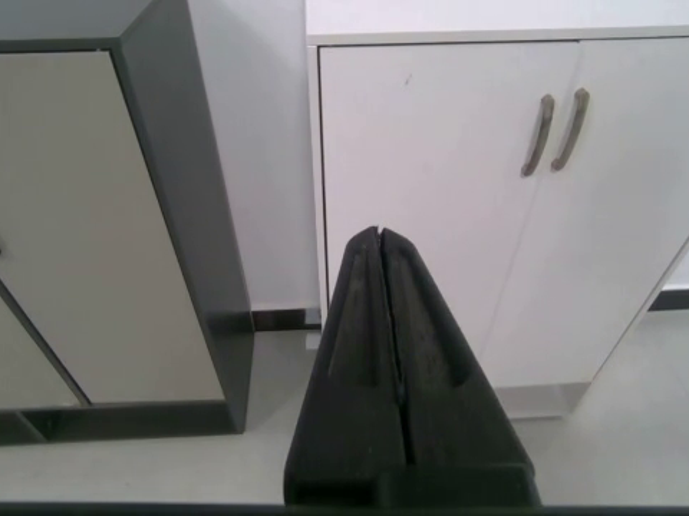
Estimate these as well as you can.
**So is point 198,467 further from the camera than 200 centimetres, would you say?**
no

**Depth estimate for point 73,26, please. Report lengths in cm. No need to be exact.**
48 centimetres

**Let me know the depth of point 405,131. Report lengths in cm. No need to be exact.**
54 centimetres

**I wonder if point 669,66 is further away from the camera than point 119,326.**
no

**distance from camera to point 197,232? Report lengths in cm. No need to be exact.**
72 centimetres

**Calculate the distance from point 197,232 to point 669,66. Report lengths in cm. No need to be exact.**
64 centimetres

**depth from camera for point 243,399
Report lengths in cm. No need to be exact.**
103 centimetres

